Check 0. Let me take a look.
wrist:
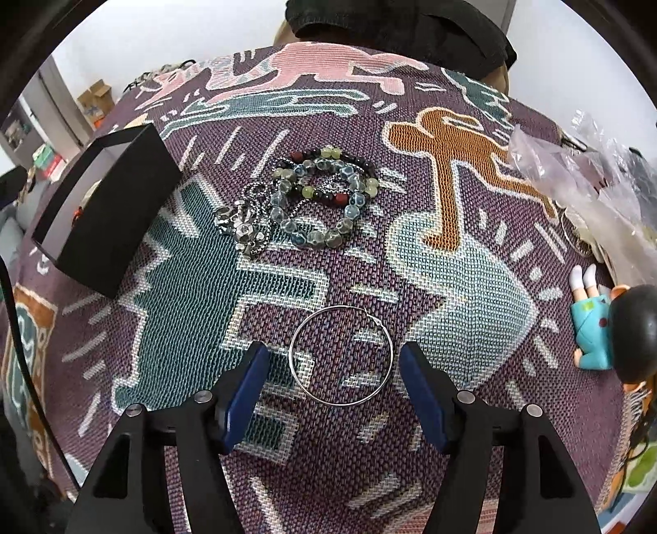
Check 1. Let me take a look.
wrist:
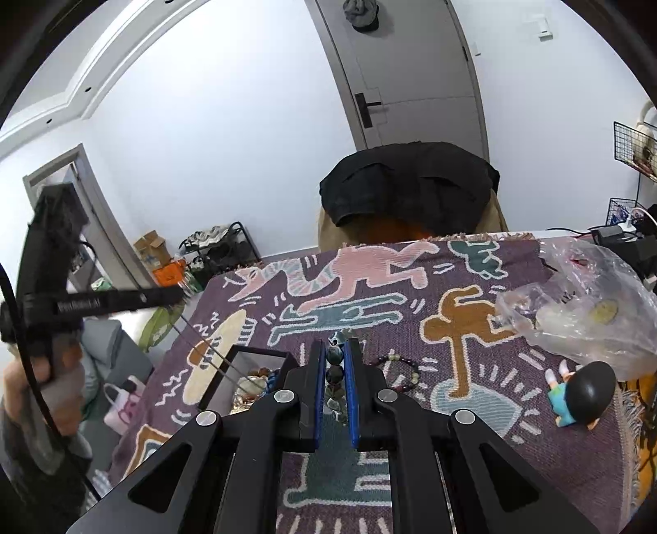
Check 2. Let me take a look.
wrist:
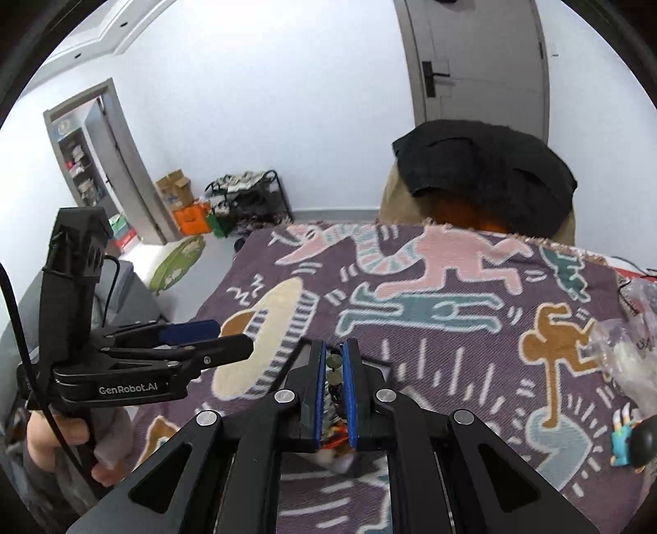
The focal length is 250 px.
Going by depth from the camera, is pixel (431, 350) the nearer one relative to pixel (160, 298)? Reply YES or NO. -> YES.
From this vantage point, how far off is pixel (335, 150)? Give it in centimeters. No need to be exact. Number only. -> 152
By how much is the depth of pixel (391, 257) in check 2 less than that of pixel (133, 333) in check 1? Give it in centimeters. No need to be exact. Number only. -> 160
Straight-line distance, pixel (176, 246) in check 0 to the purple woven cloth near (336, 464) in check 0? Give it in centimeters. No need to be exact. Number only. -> 16
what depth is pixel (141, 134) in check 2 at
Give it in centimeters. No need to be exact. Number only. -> 166
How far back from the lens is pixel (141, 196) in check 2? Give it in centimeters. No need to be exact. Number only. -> 201
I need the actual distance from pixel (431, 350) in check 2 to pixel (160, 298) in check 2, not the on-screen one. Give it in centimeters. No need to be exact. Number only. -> 207
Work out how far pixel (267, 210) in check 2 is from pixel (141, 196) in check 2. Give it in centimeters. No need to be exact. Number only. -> 162
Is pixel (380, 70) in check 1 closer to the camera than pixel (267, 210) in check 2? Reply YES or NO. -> YES.
